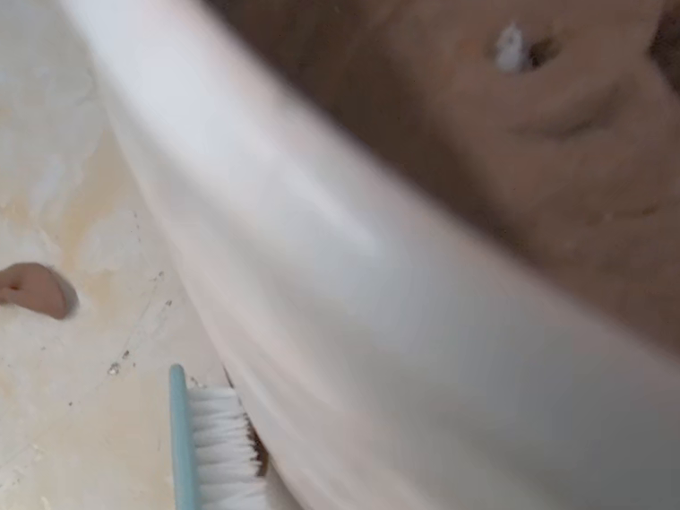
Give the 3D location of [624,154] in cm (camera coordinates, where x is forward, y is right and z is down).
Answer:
(9.8, 3.7, -1.1)

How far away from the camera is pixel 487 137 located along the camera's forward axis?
0.099 meters

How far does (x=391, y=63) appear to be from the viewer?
105mm

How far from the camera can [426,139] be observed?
0.327 ft

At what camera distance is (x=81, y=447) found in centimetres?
19.2

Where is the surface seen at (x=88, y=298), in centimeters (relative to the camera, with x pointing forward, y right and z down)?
(21.7, -9.6, 1.4)

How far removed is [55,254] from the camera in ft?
0.740

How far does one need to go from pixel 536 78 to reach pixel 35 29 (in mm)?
255

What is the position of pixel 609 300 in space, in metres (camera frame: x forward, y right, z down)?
(0.089, 0.033, 0.007)

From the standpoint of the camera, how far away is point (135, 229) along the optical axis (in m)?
0.230

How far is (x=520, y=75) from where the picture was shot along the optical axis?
0.103m

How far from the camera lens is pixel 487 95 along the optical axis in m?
0.102

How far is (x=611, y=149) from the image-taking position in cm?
9.8
